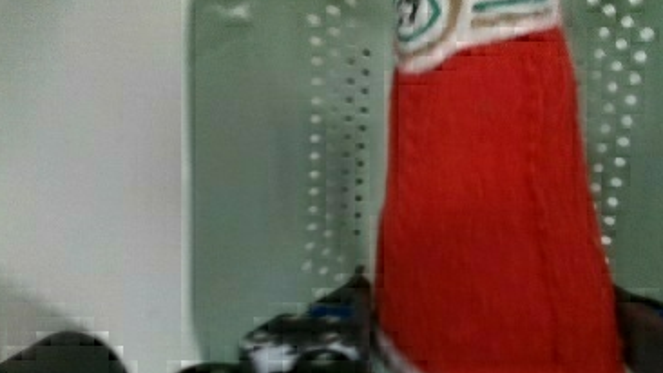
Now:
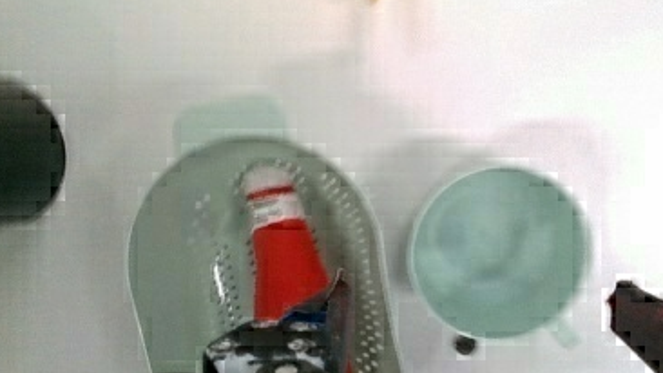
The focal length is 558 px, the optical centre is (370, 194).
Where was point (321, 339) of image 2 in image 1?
on the gripper
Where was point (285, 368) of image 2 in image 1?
on the gripper
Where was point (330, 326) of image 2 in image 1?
on the gripper
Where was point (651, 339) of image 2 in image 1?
on the gripper
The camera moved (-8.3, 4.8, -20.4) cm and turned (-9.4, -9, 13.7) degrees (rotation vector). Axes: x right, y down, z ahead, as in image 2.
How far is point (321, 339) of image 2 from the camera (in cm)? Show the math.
Match in image 1: it moves with the camera, so can't triangulate
Depth ≈ 11.6 cm
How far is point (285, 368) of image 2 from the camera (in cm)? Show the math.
Match in image 1: it moves with the camera, so can't triangulate
Depth ≈ 10.0 cm
